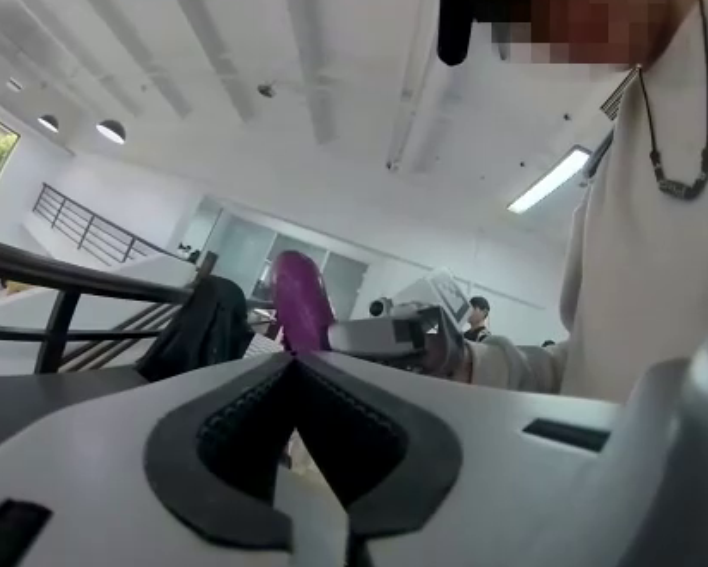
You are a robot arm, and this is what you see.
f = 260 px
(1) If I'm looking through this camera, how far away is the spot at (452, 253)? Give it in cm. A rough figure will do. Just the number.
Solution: 352
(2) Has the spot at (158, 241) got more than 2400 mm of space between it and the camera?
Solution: Yes
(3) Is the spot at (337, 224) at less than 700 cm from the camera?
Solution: Yes
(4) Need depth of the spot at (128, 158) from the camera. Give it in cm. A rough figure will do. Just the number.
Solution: 348
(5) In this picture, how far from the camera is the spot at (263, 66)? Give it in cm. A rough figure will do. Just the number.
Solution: 233
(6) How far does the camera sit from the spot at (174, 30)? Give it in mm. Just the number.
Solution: 1700
